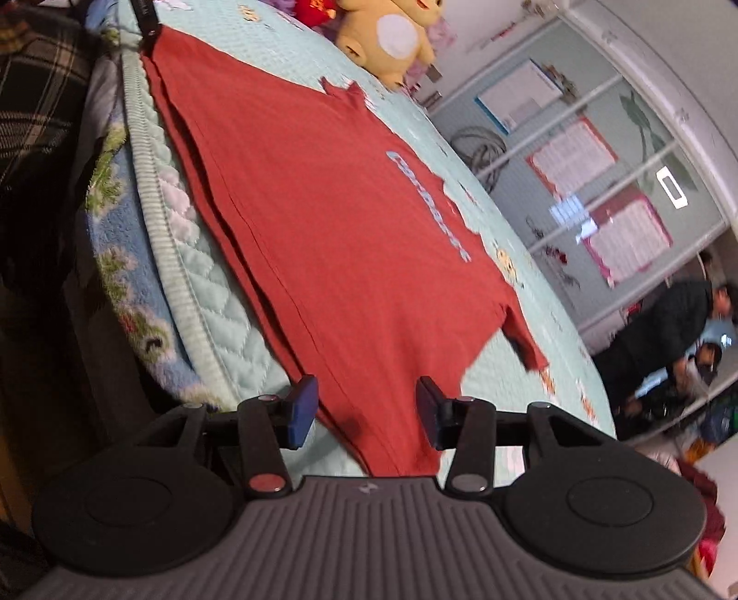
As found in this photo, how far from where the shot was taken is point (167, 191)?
164 millimetres

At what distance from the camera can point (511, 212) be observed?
232.8cm

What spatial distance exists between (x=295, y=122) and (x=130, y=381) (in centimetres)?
30.9

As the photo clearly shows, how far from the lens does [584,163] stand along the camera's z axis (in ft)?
6.476

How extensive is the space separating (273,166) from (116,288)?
0.161 metres

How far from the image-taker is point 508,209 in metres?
2.341

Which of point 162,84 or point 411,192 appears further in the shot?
point 411,192

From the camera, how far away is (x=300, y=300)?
0.609ft

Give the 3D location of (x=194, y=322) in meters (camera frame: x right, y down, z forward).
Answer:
(-0.080, 0.010, 0.143)

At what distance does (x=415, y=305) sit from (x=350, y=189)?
0.452 ft

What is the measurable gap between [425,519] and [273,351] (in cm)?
13.4

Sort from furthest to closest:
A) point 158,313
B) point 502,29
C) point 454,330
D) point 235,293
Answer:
1. point 502,29
2. point 454,330
3. point 235,293
4. point 158,313

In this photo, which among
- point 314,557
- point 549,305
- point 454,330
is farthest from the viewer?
point 549,305

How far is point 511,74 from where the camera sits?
2085mm

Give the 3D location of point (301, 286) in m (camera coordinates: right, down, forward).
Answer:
(-0.039, -0.008, 0.194)

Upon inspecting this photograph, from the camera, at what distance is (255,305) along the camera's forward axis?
16.7cm

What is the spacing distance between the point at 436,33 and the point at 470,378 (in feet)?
6.423

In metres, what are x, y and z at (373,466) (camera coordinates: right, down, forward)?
(0.002, 0.085, 0.163)

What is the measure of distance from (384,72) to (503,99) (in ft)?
4.695

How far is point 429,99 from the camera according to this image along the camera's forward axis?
2.085m

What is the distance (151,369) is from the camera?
0.117 metres

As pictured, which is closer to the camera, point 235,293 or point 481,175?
point 235,293
